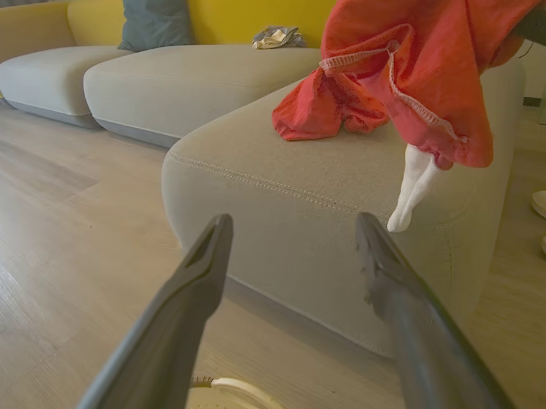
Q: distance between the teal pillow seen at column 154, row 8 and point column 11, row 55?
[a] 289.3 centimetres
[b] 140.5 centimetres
[b] 140.5 centimetres
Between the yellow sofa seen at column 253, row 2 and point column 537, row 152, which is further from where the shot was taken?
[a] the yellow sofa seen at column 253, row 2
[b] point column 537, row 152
[a] the yellow sofa seen at column 253, row 2
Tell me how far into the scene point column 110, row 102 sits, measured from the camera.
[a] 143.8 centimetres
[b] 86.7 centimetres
[a] 143.8 centimetres
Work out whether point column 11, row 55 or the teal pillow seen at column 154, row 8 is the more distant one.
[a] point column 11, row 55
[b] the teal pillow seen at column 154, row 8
[a] point column 11, row 55
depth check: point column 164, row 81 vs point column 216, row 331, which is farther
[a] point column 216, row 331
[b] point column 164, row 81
[b] point column 164, row 81
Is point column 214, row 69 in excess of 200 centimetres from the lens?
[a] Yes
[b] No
[b] No
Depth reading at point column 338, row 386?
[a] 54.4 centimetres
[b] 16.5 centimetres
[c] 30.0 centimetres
[a] 54.4 centimetres
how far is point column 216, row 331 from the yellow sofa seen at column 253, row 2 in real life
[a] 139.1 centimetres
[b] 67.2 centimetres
[a] 139.1 centimetres
